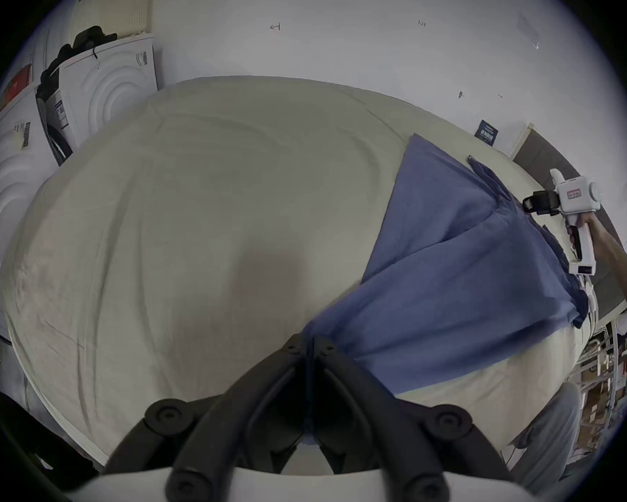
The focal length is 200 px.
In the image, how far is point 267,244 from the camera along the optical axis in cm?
15.5

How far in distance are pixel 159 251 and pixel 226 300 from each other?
0.254ft

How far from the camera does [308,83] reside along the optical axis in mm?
594

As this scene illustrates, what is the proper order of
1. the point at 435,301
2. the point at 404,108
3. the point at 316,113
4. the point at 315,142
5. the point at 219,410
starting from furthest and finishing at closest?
the point at 404,108 > the point at 316,113 > the point at 315,142 > the point at 435,301 > the point at 219,410

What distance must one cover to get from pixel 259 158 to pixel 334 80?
88.0 centimetres

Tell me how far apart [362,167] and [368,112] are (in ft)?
0.988

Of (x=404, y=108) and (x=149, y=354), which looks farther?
(x=404, y=108)

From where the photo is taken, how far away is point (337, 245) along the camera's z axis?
0.538ft

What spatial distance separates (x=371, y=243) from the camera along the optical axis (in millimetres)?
171

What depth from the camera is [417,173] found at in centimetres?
24.0

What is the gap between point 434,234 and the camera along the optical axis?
0.171 metres

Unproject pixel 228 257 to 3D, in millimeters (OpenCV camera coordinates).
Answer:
(-66, 5, 144)

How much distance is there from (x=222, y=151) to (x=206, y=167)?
37 mm

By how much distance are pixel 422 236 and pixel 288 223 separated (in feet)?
0.412

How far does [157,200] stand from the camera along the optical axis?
0.161 m

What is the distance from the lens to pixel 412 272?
0.482 feet

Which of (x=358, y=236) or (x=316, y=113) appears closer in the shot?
(x=358, y=236)

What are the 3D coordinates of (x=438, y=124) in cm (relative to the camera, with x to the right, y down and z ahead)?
(48.3, -49.1, 56.7)

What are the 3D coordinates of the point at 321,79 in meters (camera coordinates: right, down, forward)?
(0.038, -0.817, 0.712)

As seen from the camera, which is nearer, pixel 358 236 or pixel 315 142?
pixel 358 236

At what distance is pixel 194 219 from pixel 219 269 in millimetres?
58

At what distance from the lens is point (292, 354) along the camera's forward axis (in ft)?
0.273

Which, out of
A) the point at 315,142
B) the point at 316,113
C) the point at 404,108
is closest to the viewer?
the point at 315,142
